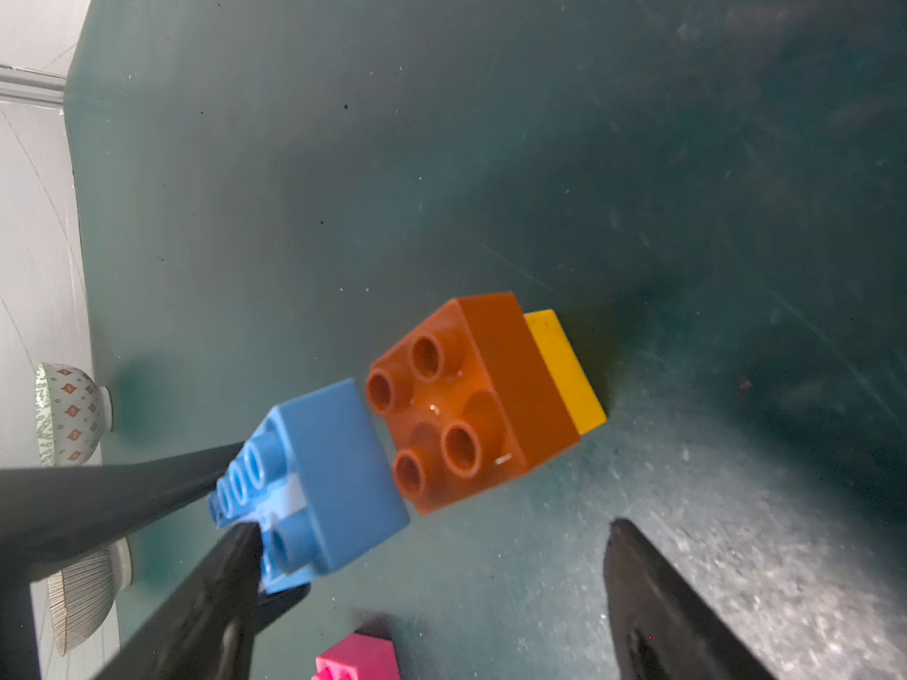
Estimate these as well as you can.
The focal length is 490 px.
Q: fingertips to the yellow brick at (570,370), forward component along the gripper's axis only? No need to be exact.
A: approx. 48 mm
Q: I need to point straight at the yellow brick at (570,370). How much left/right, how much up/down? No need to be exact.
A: 42 mm right, 6 mm up
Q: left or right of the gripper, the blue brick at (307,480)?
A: left
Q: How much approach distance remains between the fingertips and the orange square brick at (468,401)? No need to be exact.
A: approx. 9 mm
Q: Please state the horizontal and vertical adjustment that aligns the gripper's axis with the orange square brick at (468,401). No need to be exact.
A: 9 mm right, 28 mm up
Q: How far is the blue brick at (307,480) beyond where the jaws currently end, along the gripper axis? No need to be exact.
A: approx. 7 mm
